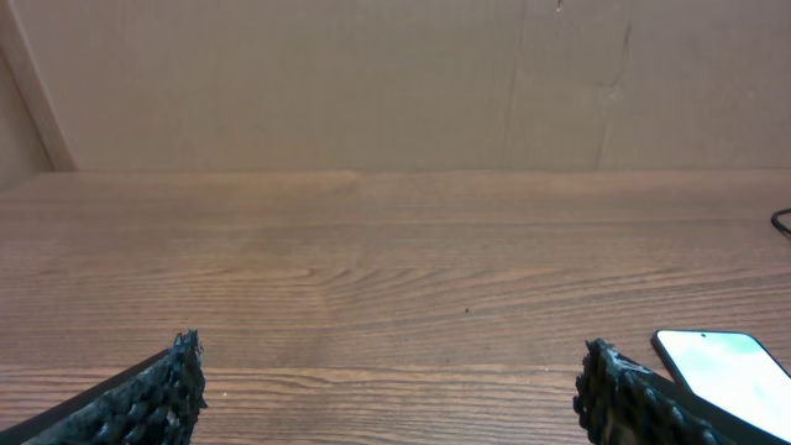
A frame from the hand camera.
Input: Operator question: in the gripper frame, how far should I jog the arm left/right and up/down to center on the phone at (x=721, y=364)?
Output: 0.24 m to the right; 0.15 m down.
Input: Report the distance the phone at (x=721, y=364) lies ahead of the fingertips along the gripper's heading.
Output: 0.14 m.
